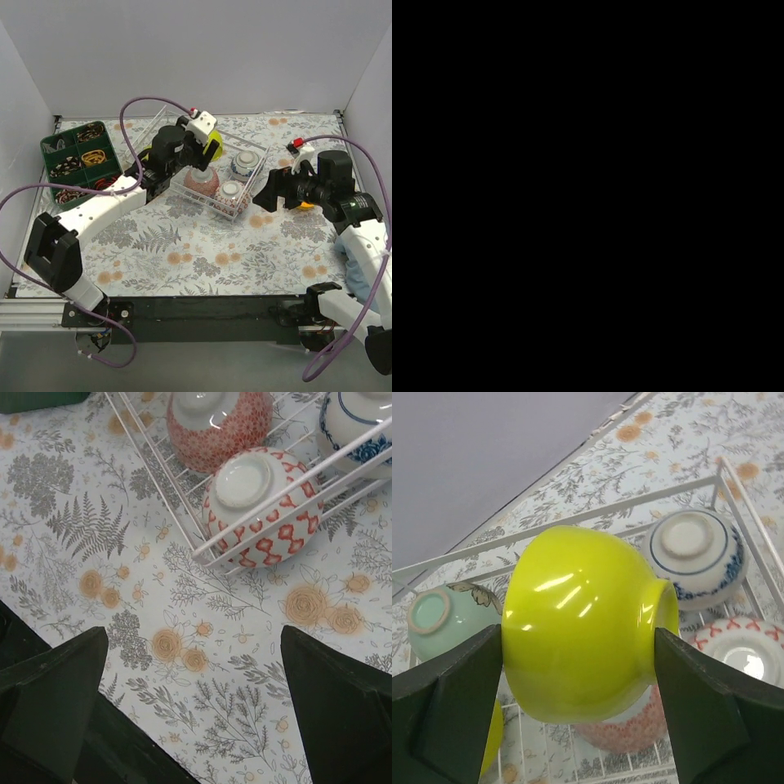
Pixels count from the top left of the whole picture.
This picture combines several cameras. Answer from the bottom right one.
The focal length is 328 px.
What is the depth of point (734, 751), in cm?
7.0
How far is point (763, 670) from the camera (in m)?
0.253
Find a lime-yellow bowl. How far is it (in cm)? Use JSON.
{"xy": [580, 621], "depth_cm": 13.5}
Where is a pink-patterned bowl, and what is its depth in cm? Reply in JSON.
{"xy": [629, 733], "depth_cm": 28.0}
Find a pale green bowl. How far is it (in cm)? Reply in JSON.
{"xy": [438, 618], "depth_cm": 35.0}
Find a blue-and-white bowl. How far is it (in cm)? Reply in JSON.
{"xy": [696, 558], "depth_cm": 31.1}
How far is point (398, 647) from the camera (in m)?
0.474
